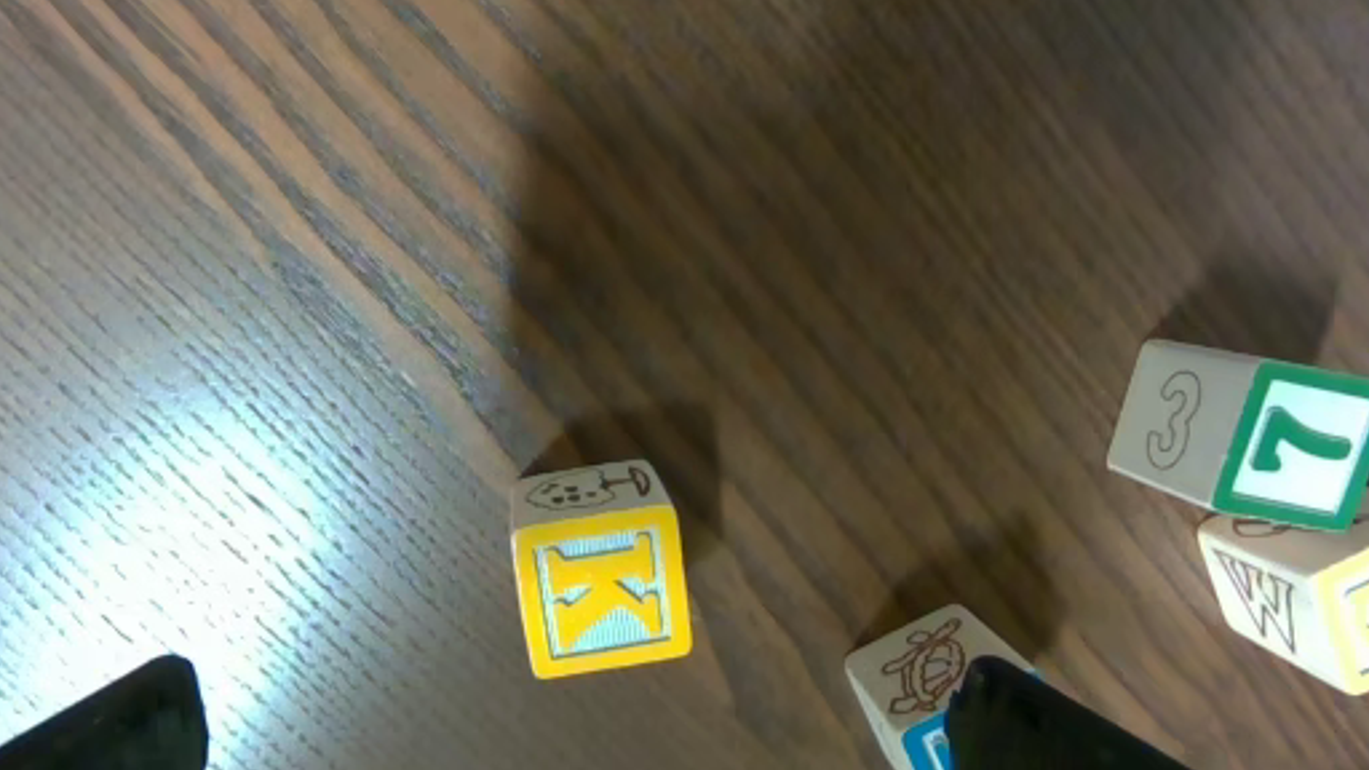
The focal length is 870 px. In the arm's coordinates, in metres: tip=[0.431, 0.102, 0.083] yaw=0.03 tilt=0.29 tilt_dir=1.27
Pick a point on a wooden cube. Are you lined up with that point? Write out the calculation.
Wooden cube: at (597, 544)
Where the gripper would land: (532, 533)
Gap right in the picture ≈ 0.011 m
Gap up in the picture ≈ -0.002 m
Picture right, in the arm's axes = (cos(yaw), sin(yaw)) = (cos(0.03), sin(0.03)) = (1.000, 0.030)
Picture up, in the arm's axes = (-sin(yaw), cos(yaw)) = (-0.030, 1.000)
Move = gap right × picture right + gap up × picture up = 0.011 × (1.000, 0.030) + (-0.002) × (-0.030, 1.000) = (0.011, -0.002) m
Target = tip + move = (0.431, 0.102) + (0.011, -0.002) = (0.442, 0.100) m
Length of the move = √(0.011² + (-0.002)²) = 0.011 m
Lined up (within 0.02 m)? 0.011 < 0.02, so yes
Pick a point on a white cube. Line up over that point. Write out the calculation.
White cube: at (905, 669)
Where the gripper would land: (532, 533)
Gap right in the picture ≈ 0.079 m
Gap up in the picture ≈ -0.037 m
Picture right, in the arm's axes = (cos(yaw), sin(yaw)) = (cos(0.03), sin(0.03)) = (1.000, 0.030)
Picture up, in the arm's axes = (-sin(yaw), cos(yaw)) = (-0.030, 1.000)
Move = gap right × picture right + gap up × picture up = 0.079 × (1.000, 0.030) + (-0.037) × (-0.030, 1.000) = (0.080, -0.035) m
Target = tip + move = (0.431, 0.102) + (0.080, -0.035) = (0.511, 0.067) m
Length of the move = √(0.080² + (-0.035)²) = 0.087 m
Lined up before the move (within 0.02 m)? 0.087 ≥ 0.02, so no
